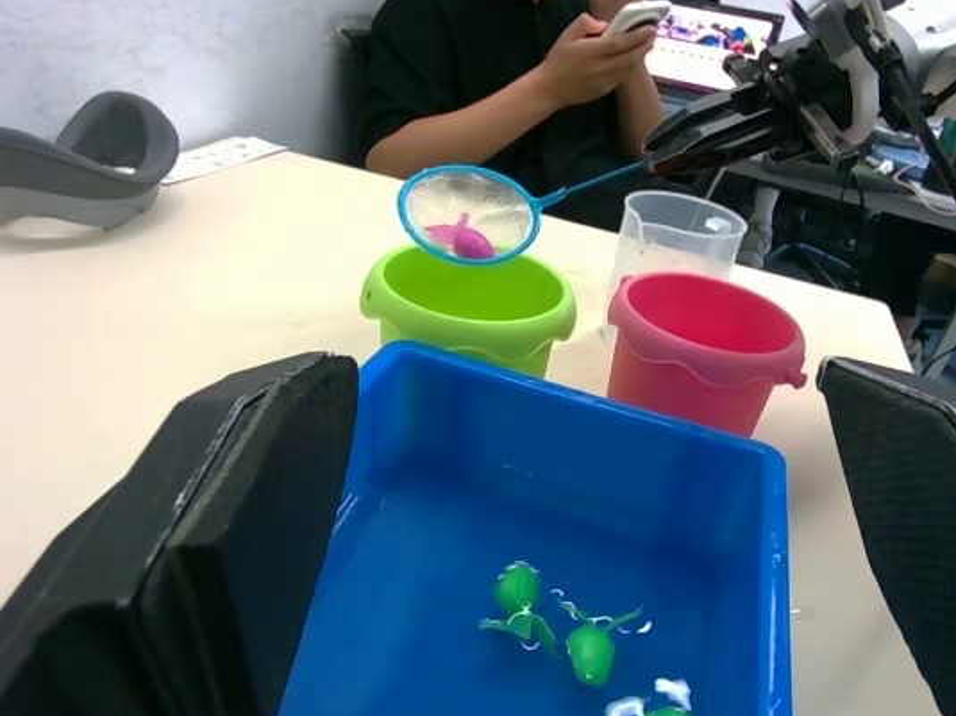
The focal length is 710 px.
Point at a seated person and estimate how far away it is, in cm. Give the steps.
Pixel: (517, 45)
Endpoints: (367, 53), (647, 53)
Size in the image = 647 - 367 = 280 px
Physical size ≈ 35.7 cm
Distance from the camera = focal length · physical size / size in the image = 710 · 35.7 / 280 = 90.5 cm
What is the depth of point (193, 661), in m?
0.059
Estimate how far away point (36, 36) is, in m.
0.602
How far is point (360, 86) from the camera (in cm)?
93.9
